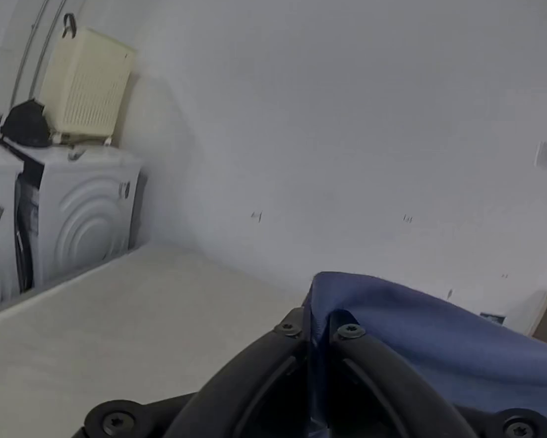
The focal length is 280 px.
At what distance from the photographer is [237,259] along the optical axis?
1.333m

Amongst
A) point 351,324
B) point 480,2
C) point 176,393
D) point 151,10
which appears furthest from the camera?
point 151,10

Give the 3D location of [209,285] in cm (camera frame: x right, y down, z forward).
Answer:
(-25.1, 25.6, 106.5)

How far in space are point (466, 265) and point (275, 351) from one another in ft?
4.427

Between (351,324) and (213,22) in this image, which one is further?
(213,22)

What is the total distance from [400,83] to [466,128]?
363mm

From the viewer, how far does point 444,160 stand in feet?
3.404

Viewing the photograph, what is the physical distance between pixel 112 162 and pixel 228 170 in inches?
20.38

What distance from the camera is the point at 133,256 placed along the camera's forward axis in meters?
1.057

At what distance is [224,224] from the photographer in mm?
1321

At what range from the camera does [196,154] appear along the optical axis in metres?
1.299

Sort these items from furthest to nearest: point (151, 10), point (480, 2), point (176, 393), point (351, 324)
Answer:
point (151, 10)
point (480, 2)
point (176, 393)
point (351, 324)

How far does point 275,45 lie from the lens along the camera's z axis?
1.118m

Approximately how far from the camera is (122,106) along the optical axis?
1.372 m

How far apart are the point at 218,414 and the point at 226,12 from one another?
1529 mm

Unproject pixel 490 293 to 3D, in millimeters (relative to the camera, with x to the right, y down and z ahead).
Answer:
(1034, 404, 1078)

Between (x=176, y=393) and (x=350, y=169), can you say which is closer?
(x=176, y=393)

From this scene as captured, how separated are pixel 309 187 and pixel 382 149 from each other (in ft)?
1.165

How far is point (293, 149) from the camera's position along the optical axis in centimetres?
118.5

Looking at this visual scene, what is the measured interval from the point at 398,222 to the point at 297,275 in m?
0.509

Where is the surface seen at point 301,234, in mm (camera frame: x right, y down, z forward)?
(123, 70, 1240)

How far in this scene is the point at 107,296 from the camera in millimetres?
786

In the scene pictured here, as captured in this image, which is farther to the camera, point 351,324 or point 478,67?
point 478,67
